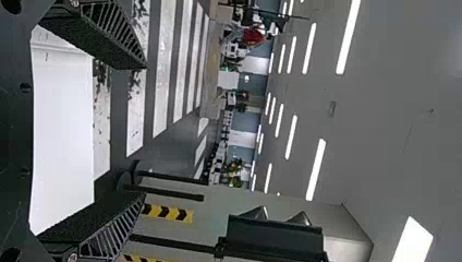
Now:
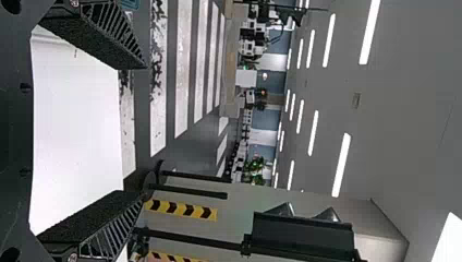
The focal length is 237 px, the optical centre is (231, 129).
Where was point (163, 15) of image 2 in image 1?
[146, 13]
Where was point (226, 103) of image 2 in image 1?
[206, 104]
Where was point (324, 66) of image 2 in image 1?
[303, 72]
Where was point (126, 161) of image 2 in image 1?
[100, 160]
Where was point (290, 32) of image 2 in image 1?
[273, 37]
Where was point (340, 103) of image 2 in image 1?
[317, 109]
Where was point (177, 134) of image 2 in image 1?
[155, 134]
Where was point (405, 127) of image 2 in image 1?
[375, 135]
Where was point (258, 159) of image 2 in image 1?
[237, 161]
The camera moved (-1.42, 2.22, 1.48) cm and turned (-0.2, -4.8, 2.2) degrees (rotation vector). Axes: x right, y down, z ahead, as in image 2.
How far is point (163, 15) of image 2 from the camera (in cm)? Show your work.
In image 1: (146, 13)
Lens distortion: small
With the camera's turn undone = (146, 13) rotated by (0.2, 4.8, -2.2) degrees = (163, 18)
Shift in y = 18 − 15 = 3 px, too small to triangulate
Depth by eye ≈ 251.5 cm
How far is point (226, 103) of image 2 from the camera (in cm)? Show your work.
In image 1: (206, 104)
Lens distortion: small
With the camera's turn undone = (206, 104) rotated by (0.2, 4.8, -2.2) degrees = (225, 104)
Shift in x = 225 − 226 = -1 px, too small to triangulate
Depth by eye ≈ 688.9 cm
